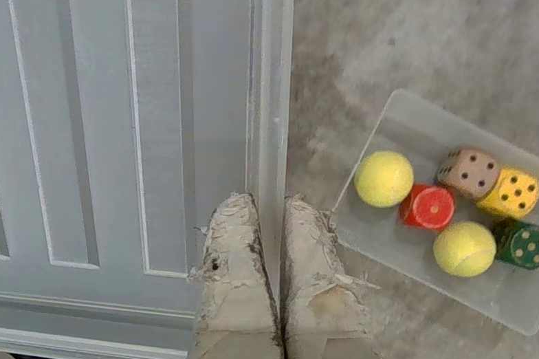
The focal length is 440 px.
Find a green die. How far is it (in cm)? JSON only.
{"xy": [522, 237], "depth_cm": 49.8}
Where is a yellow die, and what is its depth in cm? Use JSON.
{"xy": [511, 199], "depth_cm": 49.7}
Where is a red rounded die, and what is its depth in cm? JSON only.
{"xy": [428, 203], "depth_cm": 50.3}
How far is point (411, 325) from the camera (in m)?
0.567
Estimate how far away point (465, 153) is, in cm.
49.8
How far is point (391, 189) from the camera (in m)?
0.497
